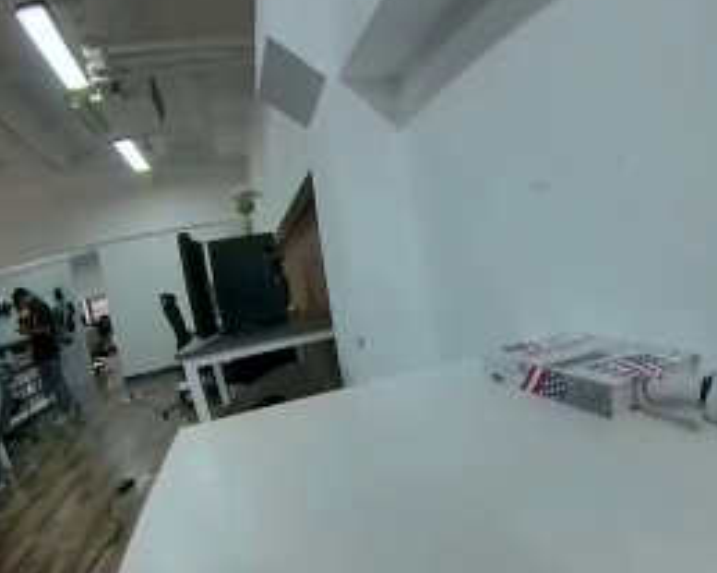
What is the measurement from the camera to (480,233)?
853 mm

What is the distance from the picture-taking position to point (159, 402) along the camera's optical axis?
15.152 feet

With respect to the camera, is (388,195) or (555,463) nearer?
(555,463)

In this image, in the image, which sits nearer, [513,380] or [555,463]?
[555,463]

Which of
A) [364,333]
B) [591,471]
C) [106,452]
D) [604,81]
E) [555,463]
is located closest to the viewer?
[591,471]

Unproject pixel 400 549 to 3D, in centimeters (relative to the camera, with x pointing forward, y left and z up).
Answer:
(22.6, -1.8, -16.2)

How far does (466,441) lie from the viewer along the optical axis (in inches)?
14.55

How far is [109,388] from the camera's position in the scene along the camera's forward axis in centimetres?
581.3

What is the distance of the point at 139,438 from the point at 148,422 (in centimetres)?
50.0

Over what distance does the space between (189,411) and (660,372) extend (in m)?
4.20

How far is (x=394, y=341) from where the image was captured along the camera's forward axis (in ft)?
3.93

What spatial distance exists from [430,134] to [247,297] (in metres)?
1.57

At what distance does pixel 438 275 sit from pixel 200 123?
545.2cm

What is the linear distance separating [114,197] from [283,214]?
368.5 centimetres

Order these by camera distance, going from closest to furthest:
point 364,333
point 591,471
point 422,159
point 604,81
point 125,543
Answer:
point 591,471
point 604,81
point 422,159
point 364,333
point 125,543

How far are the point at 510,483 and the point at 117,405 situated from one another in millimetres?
5850

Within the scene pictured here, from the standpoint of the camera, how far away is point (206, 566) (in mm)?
250

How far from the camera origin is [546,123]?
2.037 feet

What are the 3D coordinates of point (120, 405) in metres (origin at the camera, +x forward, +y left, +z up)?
(4.993, 2.998, -1.313)

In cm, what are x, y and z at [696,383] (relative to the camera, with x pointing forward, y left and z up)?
(29.9, -31.4, -7.9)

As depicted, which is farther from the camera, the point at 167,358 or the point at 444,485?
the point at 167,358

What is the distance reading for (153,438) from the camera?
3286mm

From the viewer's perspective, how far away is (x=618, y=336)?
50.8 cm
